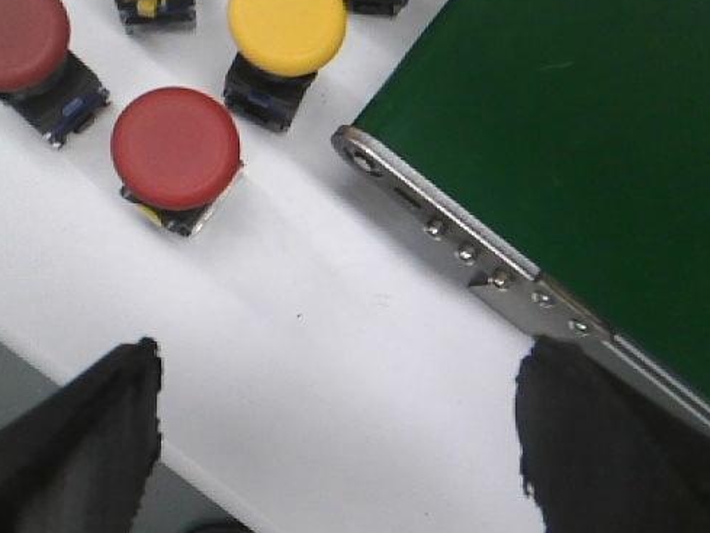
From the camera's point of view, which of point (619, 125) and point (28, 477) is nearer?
point (28, 477)

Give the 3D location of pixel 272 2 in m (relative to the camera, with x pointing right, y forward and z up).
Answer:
(-0.026, 0.222, 0.084)

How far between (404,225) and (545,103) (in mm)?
83

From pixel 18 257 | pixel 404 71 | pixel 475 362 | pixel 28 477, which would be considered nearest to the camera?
pixel 28 477

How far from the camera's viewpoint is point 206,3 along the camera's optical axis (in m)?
0.294

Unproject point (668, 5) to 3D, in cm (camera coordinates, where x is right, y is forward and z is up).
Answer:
(11.2, 25.4, 9.4)

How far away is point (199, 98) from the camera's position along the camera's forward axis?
0.217 meters

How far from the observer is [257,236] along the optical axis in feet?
0.953

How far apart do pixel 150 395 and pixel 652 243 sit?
192 millimetres

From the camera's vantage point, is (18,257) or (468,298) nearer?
(18,257)

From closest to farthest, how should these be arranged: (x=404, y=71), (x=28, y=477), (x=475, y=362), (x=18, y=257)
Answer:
(x=28, y=477) < (x=404, y=71) < (x=18, y=257) < (x=475, y=362)

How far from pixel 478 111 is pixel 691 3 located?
0.303 feet

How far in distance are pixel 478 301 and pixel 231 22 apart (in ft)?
0.508

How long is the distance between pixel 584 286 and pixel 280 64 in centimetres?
12.4

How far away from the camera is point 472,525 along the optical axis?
299 millimetres

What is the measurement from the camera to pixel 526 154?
0.240 meters

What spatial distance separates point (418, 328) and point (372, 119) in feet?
0.338

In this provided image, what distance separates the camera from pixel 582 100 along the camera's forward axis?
0.804 ft

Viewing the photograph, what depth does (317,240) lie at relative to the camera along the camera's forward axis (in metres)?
0.295

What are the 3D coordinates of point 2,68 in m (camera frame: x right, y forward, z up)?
(-0.103, 0.205, 0.058)

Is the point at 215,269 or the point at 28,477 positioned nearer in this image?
the point at 28,477

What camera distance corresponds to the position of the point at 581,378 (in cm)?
10.3

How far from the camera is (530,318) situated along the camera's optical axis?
28.0 cm
